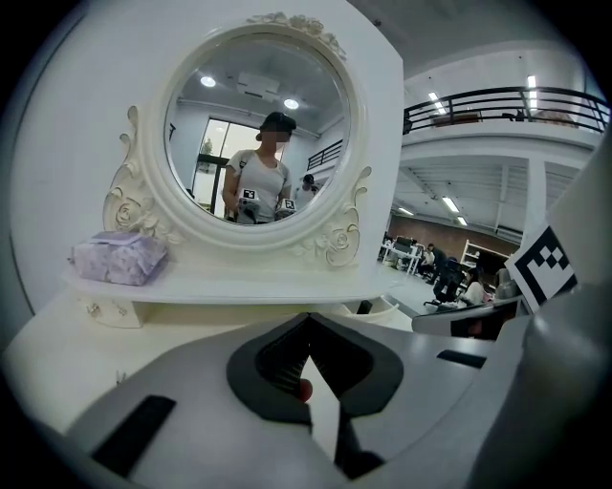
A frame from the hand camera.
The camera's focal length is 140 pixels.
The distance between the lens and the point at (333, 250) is 15.4 in.
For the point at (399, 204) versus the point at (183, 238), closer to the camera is the point at (183, 238).
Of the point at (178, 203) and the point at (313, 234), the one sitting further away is the point at (313, 234).
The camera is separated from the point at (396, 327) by 13.1 in.
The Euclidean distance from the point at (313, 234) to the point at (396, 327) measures 13.7 in.
